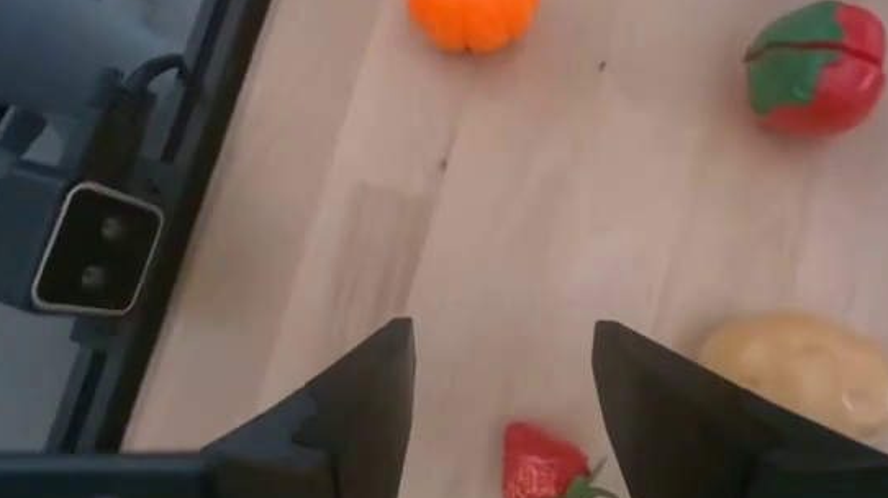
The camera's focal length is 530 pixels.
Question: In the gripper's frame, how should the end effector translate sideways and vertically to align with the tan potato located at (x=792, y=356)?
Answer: Right: 9.5 cm, down: 3.1 cm

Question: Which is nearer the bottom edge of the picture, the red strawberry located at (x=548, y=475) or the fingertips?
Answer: The red strawberry located at (x=548, y=475)

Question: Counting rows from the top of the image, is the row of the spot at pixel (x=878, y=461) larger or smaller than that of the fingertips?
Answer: Larger

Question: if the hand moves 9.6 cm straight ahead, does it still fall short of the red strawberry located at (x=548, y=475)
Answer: No

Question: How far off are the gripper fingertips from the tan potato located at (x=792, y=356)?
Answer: Around 11.2 cm

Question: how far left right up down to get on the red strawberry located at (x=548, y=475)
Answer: Right: 1.8 cm, down: 7.2 cm

